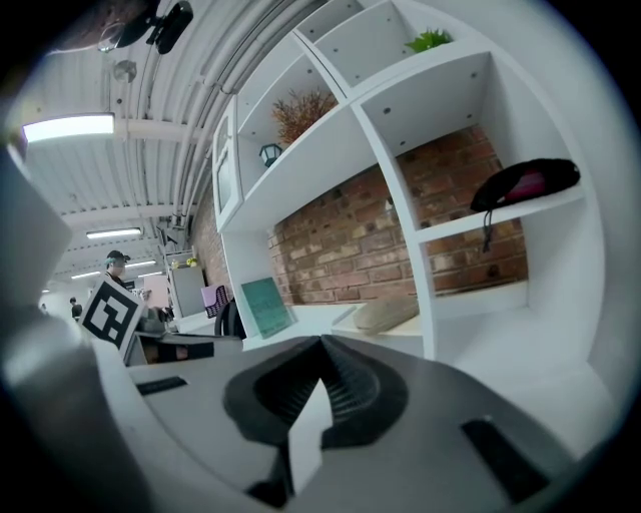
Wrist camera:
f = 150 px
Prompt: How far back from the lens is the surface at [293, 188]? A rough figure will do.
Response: around 46 cm

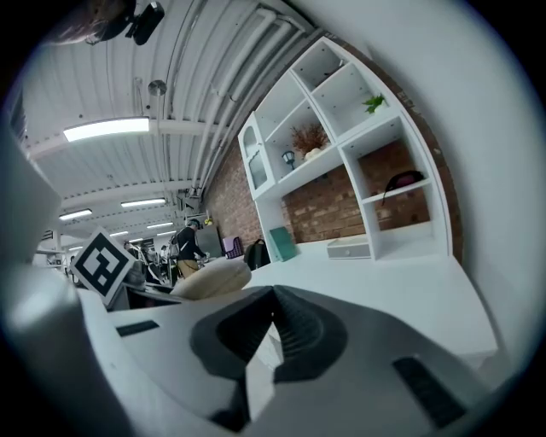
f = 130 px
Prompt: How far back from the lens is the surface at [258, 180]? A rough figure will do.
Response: around 92 cm

